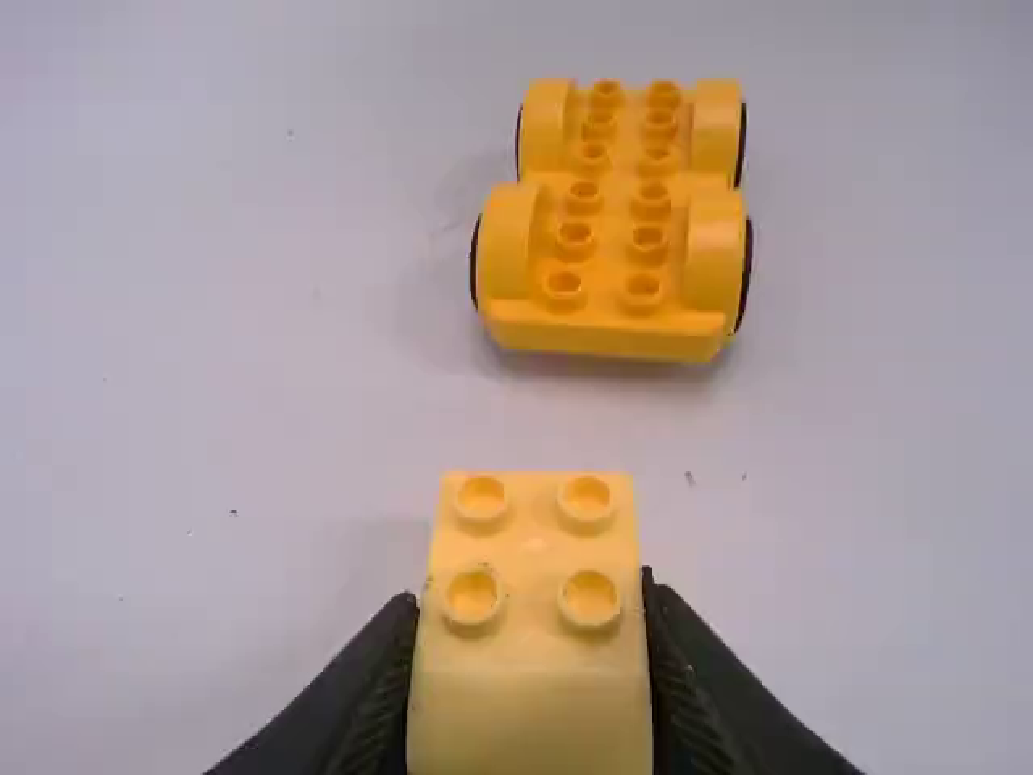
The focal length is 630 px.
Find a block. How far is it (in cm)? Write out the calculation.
Position in the image: (533, 661)
Edges: (420, 624), (643, 624)
Apparent size = 643 − 420 = 223 px
Actual size ≈ 3.1 cm
Depth = focal length × actual size / apparent size = 630 × 3.1 / 223 = 8.8 cm
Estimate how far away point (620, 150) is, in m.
0.165
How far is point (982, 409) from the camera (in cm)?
13.4
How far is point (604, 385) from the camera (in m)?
0.147
